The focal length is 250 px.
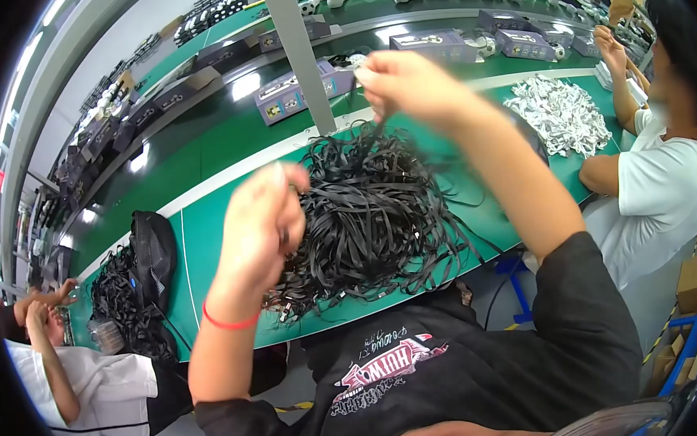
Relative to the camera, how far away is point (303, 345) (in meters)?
0.581

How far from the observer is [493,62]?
0.541m

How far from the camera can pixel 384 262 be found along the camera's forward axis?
0.375 m

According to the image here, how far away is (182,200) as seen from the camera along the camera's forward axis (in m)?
0.500

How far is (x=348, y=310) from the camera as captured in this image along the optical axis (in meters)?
0.382

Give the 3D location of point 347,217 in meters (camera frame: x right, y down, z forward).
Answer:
(-0.002, -0.001, 0.375)

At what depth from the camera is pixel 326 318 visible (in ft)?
1.249

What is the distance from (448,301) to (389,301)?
20.3 centimetres

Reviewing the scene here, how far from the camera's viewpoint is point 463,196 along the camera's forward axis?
1.358ft

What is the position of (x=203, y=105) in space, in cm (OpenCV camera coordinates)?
(-47.8, -36.1, 64.5)

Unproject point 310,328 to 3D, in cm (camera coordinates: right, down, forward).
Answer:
(-6.6, 18.3, 38.1)

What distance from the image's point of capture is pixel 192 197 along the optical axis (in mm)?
490

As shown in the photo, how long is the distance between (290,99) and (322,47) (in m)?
0.778

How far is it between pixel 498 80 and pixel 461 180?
320mm

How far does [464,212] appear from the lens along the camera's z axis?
40.4 centimetres

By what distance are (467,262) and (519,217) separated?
0.139m

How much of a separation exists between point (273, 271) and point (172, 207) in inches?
18.03
